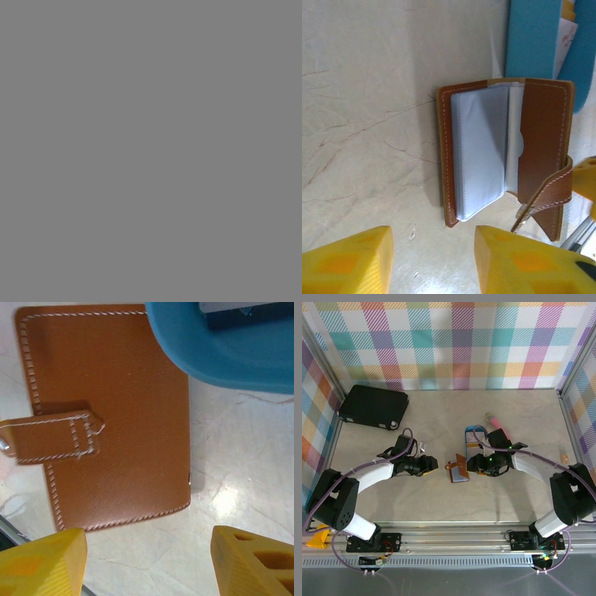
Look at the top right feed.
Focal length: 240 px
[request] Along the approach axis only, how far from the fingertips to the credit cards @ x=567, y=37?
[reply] 184 millimeters
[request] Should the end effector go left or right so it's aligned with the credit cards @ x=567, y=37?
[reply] right
